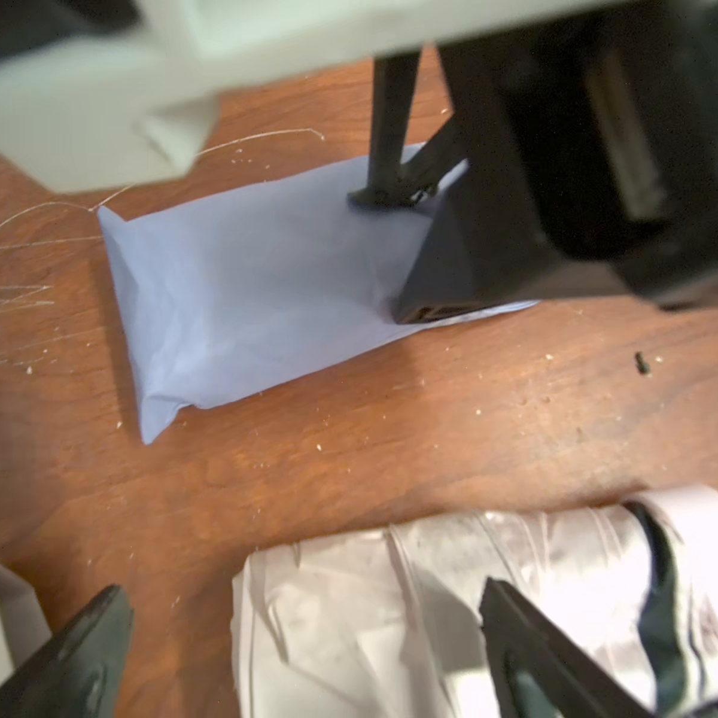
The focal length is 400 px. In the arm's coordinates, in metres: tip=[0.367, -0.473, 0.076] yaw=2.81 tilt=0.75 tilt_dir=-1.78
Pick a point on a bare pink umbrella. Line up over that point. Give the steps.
Bare pink umbrella: pixel (459, 609)
Spot straight below the gripper: (317, 582)
Gap right in the picture ~ 0.039 m
Gap up in the picture ~ -0.006 m
Picture right, in the arm's axes = (cos(yaw), sin(yaw)) = (cos(2.81), sin(2.81)) = (-0.946, 0.326)
Picture up, in the arm's axes = (-sin(yaw), cos(yaw)) = (-0.326, -0.946)
Move = gap right * picture right + gap up * picture up = 0.039 * (-0.946, 0.326) + (-0.006) * (-0.326, -0.946) = (-0.035, 0.018) m
New position = tip + move = (0.367, -0.473) + (-0.035, 0.018) = (0.332, -0.455) m
Distance to move = sqrt((-0.035)**2 + 0.018**2) = 0.039 m
Lined up before moving (within 0.02 m)? 0.039 >= 0.02, so no
